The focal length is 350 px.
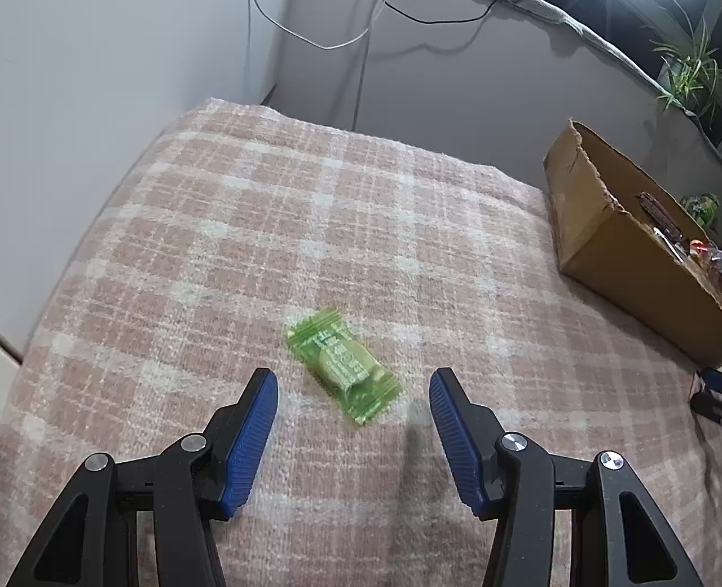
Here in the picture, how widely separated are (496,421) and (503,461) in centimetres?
1.7

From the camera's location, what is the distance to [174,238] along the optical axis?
148mm

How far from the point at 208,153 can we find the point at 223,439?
177 millimetres

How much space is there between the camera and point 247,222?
6.54 inches

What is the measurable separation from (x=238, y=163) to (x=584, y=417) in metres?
0.245

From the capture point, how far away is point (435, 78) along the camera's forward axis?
0.548 m

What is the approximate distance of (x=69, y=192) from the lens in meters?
0.123

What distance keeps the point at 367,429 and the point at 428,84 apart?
635 mm

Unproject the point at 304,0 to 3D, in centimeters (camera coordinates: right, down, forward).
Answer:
(-9.4, -50.1, 43.3)

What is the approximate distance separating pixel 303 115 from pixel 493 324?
0.613 meters

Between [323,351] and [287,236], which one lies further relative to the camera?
[287,236]

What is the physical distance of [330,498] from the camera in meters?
0.105

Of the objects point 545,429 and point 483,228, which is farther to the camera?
point 483,228

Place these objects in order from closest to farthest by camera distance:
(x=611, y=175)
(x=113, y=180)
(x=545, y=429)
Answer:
(x=545, y=429) → (x=113, y=180) → (x=611, y=175)

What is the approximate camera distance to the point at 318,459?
112mm

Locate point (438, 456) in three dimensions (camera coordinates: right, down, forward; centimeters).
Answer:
(3.0, 6.3, 12.2)

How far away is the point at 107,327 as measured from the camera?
11.5 cm

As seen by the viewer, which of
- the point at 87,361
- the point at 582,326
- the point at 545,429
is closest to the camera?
the point at 87,361

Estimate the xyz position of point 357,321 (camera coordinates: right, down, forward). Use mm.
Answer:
(-1, 12, 151)

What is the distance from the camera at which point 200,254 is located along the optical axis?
0.485 ft

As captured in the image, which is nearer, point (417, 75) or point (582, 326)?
point (582, 326)

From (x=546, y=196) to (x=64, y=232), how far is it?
0.355m

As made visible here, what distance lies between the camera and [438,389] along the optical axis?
110 millimetres
